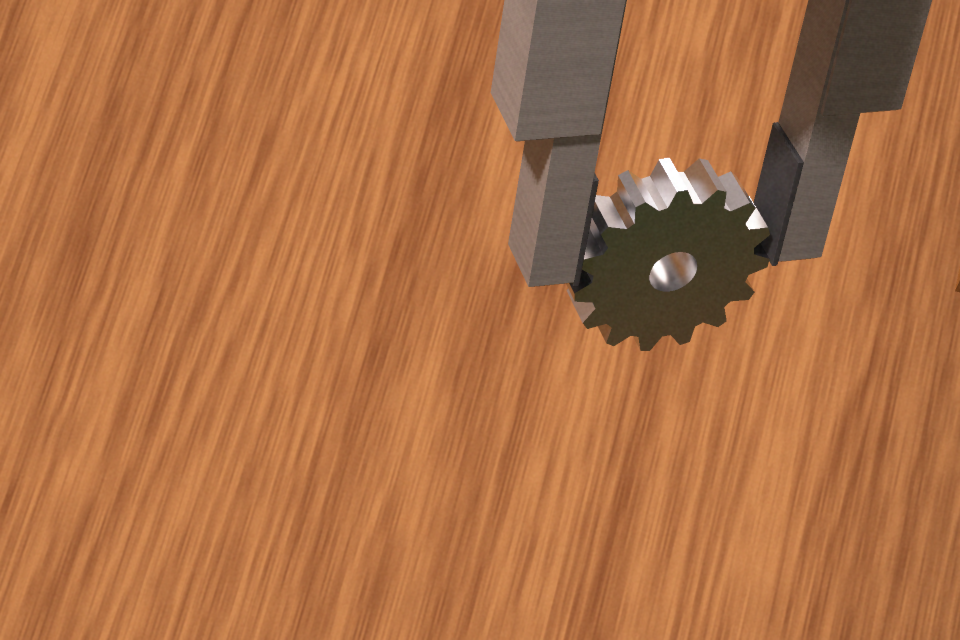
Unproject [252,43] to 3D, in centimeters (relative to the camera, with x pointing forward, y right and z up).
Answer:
(208.8, -19.7, 23.9)

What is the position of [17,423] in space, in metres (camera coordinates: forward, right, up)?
(1.955, -0.374, -0.084)

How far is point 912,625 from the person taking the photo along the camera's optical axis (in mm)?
1892

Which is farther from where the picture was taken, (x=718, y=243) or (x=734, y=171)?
(x=734, y=171)

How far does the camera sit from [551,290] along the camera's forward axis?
2.000 metres

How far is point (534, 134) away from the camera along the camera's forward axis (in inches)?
23.77

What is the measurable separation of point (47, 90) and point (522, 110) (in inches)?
60.17

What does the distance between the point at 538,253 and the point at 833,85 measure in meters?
0.088

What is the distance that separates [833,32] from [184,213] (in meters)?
1.451

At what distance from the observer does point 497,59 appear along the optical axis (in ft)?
2.001

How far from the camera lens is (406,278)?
78.90 inches

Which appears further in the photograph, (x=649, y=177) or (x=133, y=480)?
(x=133, y=480)

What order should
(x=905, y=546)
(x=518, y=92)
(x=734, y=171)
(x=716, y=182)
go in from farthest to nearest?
(x=734, y=171)
(x=905, y=546)
(x=716, y=182)
(x=518, y=92)

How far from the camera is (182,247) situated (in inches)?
79.31

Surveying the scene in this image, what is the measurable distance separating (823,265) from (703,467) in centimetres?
20.7

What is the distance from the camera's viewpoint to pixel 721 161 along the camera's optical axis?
2046mm

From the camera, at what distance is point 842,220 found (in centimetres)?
202.5
